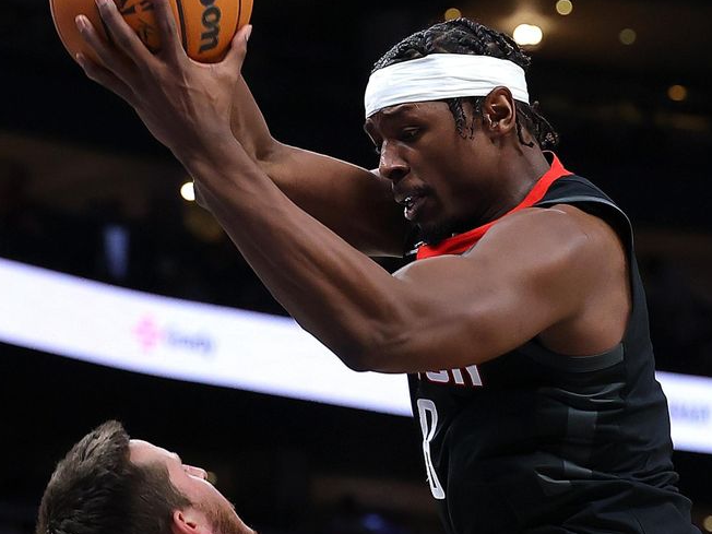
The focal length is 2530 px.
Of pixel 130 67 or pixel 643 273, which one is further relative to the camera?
pixel 643 273

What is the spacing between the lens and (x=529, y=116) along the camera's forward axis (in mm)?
5046

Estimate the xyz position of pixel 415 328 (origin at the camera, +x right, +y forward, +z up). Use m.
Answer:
(0.09, 3.68, -0.09)

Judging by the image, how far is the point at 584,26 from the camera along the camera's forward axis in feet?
96.5

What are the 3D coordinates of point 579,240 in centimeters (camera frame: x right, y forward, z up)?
(37, 421, 4)

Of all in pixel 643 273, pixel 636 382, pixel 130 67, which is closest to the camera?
pixel 130 67

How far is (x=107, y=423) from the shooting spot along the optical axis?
5.49 m

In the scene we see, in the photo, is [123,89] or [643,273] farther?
[643,273]

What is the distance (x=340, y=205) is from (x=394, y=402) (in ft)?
53.1

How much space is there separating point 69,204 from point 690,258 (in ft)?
24.3

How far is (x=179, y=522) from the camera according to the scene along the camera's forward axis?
5.04 metres

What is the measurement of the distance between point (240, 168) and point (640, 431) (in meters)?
1.31

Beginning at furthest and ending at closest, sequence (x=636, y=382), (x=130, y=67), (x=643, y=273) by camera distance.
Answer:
1. (x=643, y=273)
2. (x=636, y=382)
3. (x=130, y=67)

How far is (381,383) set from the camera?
21978mm

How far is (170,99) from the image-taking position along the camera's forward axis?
3.62 meters

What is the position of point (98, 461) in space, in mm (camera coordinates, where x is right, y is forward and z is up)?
(-516, 5072, -390)

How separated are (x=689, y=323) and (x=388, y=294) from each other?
2097 cm

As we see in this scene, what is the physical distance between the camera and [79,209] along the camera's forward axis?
2704 cm

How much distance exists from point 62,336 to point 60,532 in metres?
15.6

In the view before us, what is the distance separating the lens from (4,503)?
1789 centimetres

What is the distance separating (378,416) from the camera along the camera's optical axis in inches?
943

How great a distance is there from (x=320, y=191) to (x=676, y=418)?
57.1ft
